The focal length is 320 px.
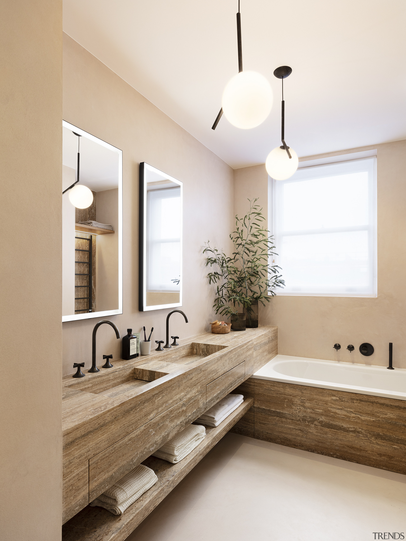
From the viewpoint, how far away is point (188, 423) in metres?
1.79

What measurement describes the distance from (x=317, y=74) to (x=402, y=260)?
75.9 inches

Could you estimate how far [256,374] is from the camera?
112 inches

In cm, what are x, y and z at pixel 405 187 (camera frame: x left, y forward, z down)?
(-197, 308, -81)

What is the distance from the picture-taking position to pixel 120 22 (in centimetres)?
168

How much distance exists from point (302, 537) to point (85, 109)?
8.68 ft

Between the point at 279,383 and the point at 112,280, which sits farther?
the point at 279,383

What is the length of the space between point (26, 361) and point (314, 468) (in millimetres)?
2294

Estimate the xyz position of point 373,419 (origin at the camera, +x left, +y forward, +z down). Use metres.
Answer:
(-1.28, 2.38, 1.12)

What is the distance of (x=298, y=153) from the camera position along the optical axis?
348cm

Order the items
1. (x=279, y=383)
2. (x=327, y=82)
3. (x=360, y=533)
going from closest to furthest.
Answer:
(x=360, y=533), (x=327, y=82), (x=279, y=383)

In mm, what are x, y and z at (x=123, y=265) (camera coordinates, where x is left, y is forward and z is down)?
(531, 2111, -32)

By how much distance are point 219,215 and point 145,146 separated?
136cm

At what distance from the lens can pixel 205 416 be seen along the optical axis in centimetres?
226

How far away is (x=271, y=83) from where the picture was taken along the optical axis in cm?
221

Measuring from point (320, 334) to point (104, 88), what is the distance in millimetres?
2976

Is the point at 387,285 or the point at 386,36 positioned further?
the point at 387,285

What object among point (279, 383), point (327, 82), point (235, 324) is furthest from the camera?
point (235, 324)

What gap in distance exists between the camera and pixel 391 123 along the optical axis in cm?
278

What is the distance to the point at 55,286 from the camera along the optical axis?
98cm

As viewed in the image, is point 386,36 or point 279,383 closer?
point 386,36

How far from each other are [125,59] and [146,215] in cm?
96

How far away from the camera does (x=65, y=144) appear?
1.70m
